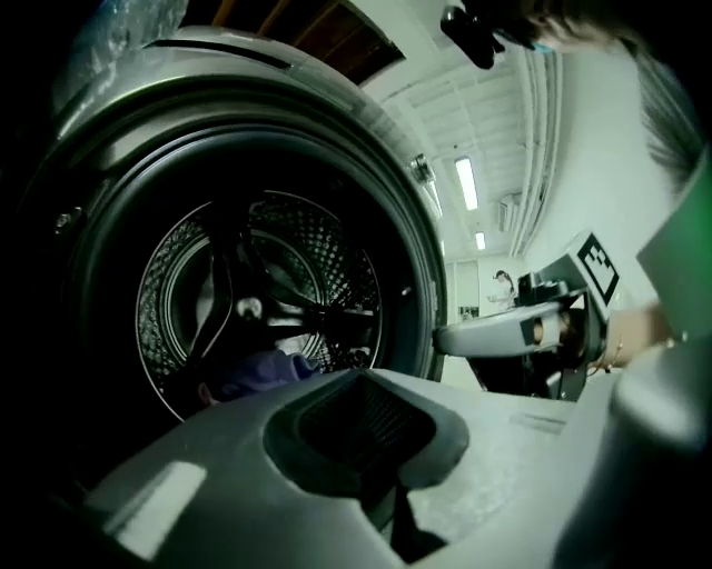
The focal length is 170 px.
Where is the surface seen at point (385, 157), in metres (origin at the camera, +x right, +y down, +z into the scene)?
(0.039, -0.176, 0.192)

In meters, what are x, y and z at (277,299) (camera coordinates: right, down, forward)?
(-0.256, 0.042, 0.509)

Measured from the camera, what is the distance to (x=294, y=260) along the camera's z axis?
56.2 cm

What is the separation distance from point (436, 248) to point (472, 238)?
14.129 feet

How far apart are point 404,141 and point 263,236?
0.468 metres

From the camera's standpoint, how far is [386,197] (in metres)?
0.196

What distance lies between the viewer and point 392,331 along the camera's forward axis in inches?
11.12

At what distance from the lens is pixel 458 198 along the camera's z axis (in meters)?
2.314

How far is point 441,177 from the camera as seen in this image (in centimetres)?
196.9

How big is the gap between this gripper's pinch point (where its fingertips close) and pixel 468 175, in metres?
2.458

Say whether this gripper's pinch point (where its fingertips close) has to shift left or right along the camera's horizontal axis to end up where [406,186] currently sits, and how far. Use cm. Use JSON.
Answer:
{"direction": "right", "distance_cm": 6.6}

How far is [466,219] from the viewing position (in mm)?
2867

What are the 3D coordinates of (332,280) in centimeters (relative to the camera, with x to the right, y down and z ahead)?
(-8.5, -2.0, 56.5)

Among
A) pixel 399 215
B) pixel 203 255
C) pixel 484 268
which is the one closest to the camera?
pixel 399 215

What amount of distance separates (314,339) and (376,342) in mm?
361

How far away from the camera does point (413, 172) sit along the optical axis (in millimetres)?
283

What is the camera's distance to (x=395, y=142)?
0.234m

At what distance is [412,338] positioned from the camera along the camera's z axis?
252mm

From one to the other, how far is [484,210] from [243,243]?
3.637 m

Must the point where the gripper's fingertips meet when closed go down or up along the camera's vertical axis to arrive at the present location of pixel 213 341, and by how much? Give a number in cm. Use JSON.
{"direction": "down", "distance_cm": 10.1}

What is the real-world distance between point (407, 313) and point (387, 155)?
23.8 cm

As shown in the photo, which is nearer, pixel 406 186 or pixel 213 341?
pixel 406 186

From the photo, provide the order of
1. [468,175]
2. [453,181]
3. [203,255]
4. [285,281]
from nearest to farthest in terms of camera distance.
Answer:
[203,255]
[285,281]
[468,175]
[453,181]

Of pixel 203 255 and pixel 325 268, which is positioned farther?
pixel 325 268

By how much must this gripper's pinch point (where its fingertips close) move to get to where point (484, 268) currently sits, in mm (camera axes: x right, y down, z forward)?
(3619, -571, 3966)

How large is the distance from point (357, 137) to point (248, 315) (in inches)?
20.73
